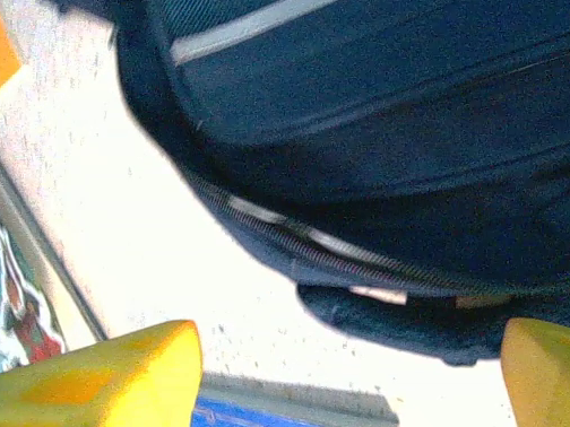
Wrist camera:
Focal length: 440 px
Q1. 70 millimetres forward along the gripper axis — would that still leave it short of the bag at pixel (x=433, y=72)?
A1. Yes

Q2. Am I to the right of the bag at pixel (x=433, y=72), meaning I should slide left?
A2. No

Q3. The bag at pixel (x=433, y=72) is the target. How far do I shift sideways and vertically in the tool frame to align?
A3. 29 millimetres right, 37 millimetres up

